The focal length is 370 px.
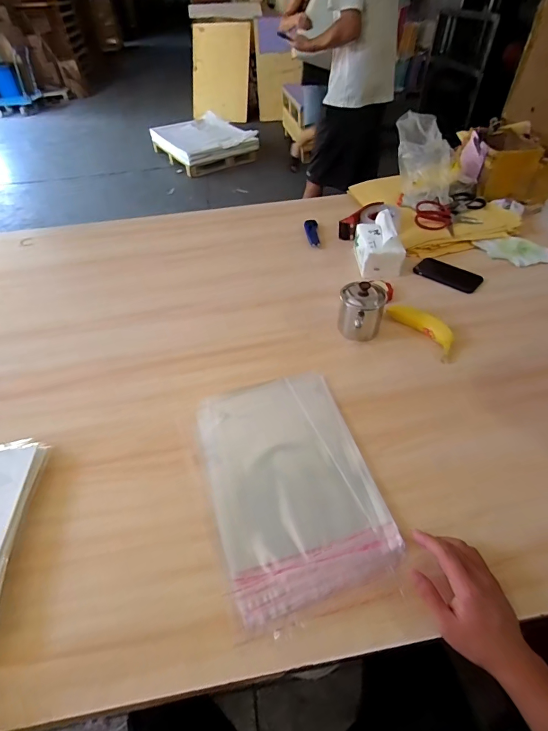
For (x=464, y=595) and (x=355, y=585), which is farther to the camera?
(x=355, y=585)

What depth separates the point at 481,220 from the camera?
103.8cm

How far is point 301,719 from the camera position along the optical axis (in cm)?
97.5

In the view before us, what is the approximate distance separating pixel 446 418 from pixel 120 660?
0.58m

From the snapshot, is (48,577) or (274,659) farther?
(48,577)

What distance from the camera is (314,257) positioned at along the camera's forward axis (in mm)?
991

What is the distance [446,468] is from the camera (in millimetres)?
583

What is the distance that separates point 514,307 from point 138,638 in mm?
1004

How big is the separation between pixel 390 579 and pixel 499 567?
19.2cm

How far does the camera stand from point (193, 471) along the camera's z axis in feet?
1.86

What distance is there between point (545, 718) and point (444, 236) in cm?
98.0

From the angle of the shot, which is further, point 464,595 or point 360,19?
point 360,19

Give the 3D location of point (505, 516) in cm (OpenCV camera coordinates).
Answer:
(34.9, 22.8, 55.6)

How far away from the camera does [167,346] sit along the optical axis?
0.83 metres

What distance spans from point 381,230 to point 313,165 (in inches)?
60.17

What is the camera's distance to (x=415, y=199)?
1091mm

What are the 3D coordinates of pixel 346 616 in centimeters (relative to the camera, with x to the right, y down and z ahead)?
(8.6, 29.9, 44.0)

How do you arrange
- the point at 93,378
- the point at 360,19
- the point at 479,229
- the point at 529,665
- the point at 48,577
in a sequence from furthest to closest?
the point at 360,19 → the point at 479,229 → the point at 93,378 → the point at 48,577 → the point at 529,665

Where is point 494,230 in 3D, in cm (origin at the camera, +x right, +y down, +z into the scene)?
(61.1, -37.4, 102.0)

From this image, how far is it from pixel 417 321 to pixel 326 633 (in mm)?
577

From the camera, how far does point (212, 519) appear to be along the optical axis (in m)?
0.52

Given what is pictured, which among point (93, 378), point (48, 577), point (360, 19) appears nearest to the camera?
point (48, 577)

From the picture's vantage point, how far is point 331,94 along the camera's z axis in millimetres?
1868
